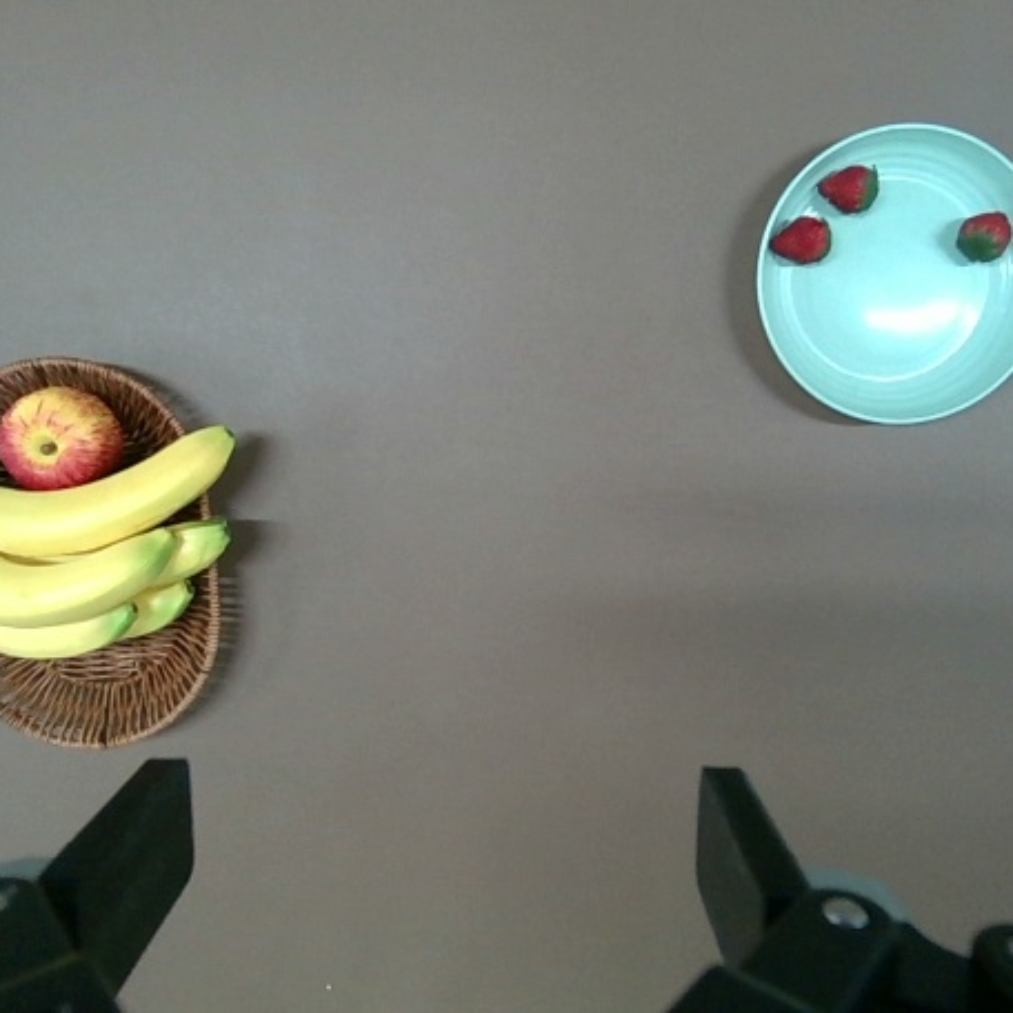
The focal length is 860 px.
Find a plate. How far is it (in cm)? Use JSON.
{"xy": [900, 329], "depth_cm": 59.9}
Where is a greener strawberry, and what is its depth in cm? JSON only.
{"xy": [985, 234], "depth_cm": 56.5}
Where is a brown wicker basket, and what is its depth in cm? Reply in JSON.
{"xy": [109, 696], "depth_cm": 62.8}
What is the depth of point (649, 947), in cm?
65.5
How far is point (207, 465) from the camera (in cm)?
55.8
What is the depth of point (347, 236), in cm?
60.4
